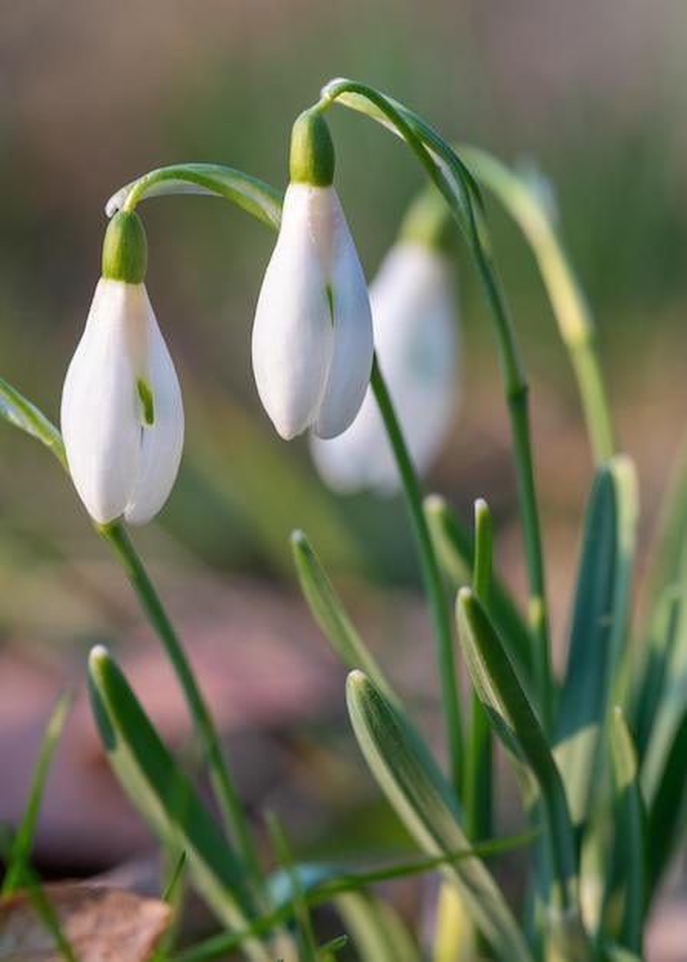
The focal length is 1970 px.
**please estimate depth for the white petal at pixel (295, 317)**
169 mm.

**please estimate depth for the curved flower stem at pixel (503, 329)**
187 mm.

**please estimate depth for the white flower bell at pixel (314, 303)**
170 mm.

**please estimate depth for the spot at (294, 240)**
169 mm.

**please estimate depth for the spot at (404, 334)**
246 mm.

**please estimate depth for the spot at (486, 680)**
179 mm.

